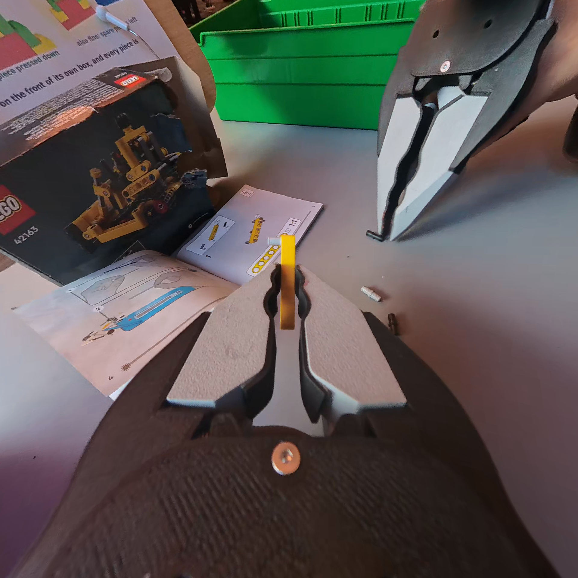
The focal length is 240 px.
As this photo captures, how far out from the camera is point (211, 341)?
0.270ft

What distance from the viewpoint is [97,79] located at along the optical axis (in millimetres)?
162

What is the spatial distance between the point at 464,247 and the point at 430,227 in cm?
3.3

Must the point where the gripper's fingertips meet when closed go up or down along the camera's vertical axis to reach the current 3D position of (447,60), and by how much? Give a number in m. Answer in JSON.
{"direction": "up", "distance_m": 0.129}

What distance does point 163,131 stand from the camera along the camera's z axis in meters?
0.18

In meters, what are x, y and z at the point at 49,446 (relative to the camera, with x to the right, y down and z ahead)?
(-0.160, 0.106, 0.163)

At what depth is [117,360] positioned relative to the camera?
4.80 inches

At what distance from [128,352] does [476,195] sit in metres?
0.31

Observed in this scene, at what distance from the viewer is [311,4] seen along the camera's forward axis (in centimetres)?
37.9

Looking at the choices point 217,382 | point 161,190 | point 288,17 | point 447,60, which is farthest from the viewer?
point 288,17

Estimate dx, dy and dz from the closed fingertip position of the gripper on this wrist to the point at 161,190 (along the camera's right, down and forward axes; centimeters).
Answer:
(-10.7, -6.8, 5.2)

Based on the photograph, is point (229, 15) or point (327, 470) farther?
point (229, 15)

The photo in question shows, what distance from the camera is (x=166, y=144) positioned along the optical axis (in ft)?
0.61

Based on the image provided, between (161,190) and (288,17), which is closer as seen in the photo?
(161,190)

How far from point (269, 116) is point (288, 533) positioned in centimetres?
43.2

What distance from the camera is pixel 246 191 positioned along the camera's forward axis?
0.28 meters

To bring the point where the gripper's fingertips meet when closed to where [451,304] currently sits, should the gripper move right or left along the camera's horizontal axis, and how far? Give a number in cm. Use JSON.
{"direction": "right", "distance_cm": 12.0}

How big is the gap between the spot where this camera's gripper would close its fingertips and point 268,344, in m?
0.08

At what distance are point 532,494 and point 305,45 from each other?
1.345 feet

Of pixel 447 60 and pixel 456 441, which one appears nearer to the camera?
pixel 456 441

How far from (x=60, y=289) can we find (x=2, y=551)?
0.15 m

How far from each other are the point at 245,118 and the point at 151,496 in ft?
1.46

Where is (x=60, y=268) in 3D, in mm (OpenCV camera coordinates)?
(-155, -14, 164)

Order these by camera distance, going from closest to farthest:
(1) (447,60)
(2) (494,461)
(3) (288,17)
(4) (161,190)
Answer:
(2) (494,461) → (1) (447,60) → (4) (161,190) → (3) (288,17)

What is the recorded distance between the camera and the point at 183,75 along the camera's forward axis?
19.5cm

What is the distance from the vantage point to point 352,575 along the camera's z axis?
0.121ft

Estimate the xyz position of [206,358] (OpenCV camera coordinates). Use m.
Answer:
(-0.026, 0.022, 0.076)
